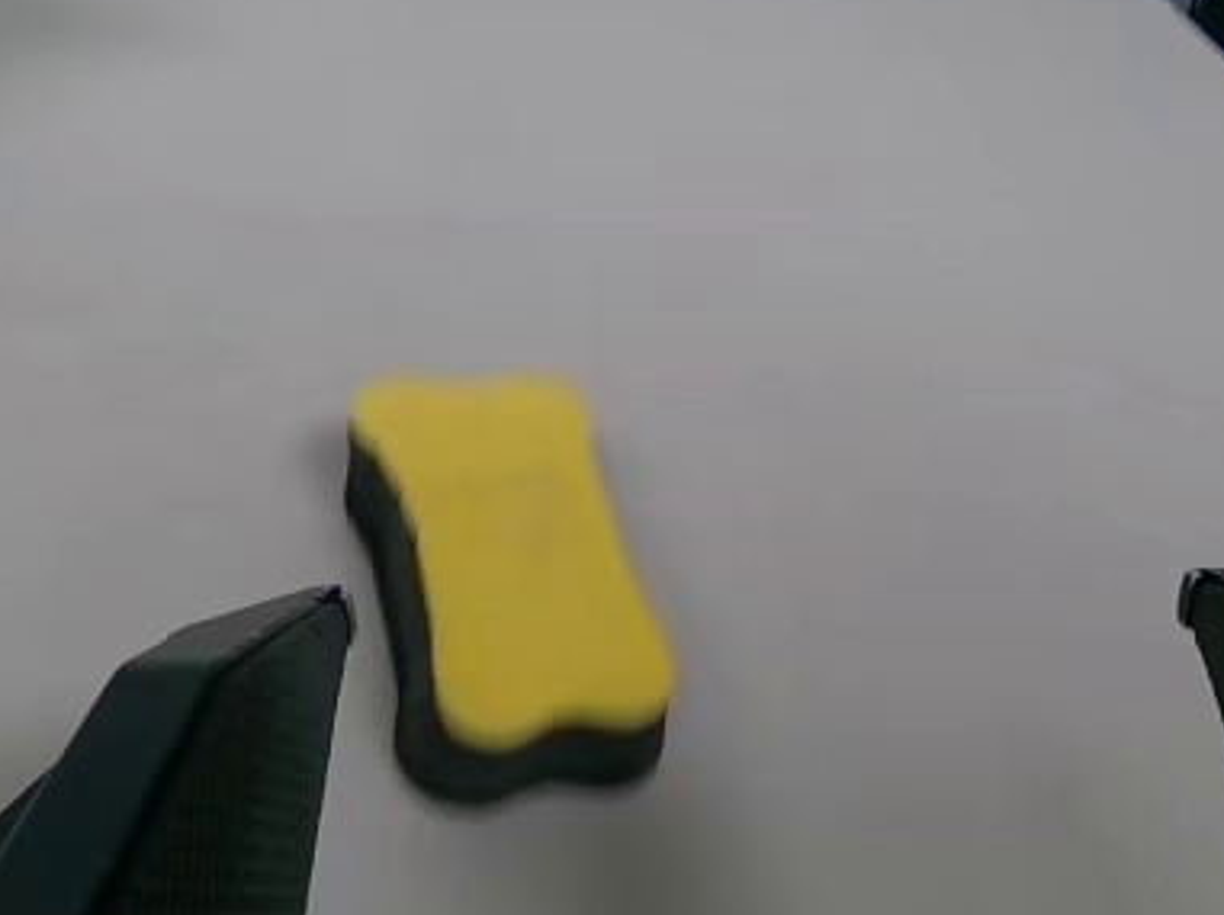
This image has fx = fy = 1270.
### How much is the width of the eraser?
1: 4 cm
2: 2 cm
1

### Quick one: depth of the eraser?
1: 8 cm
2: 17 cm
2

